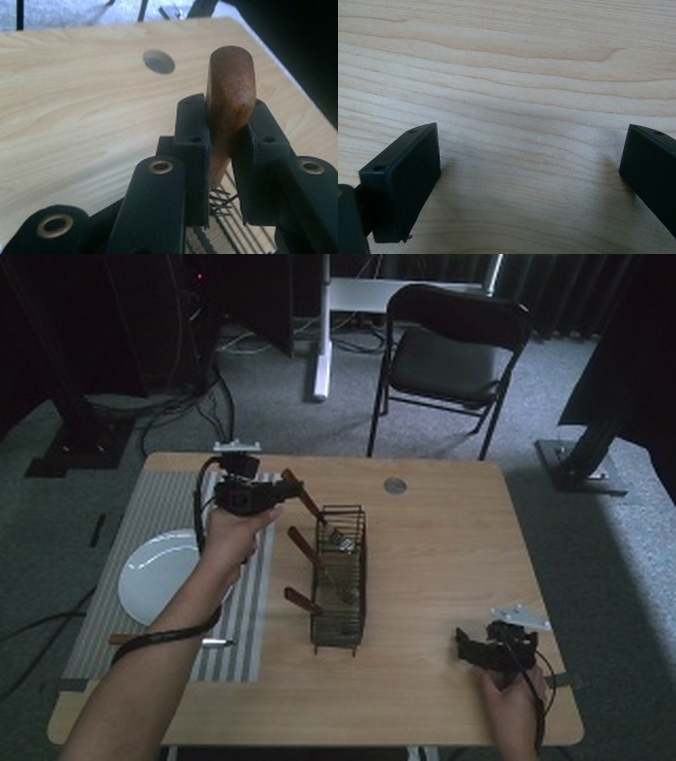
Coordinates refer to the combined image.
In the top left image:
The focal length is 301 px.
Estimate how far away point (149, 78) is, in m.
0.41
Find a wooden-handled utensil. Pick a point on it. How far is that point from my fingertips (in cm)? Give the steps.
Where the fingertips would meet: pixel (216, 130), depth ≈ 11.4 cm
Wooden-handled utensil: pixel (229, 101), depth ≈ 8.1 cm
Ahead = object depth − fingertip depth = 8.1 − 11.4 = -3.3 cm
Right of the fingertips ≈ 0.1 cm
Down from the fingertips ≈ -1.0 cm
Total distance = √(ahead² + right² + down²) = √((-3.3)² + 0.1² + (-1.0)²) = 3.4 cm
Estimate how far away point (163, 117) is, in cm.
38.0
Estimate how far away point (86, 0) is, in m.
1.41
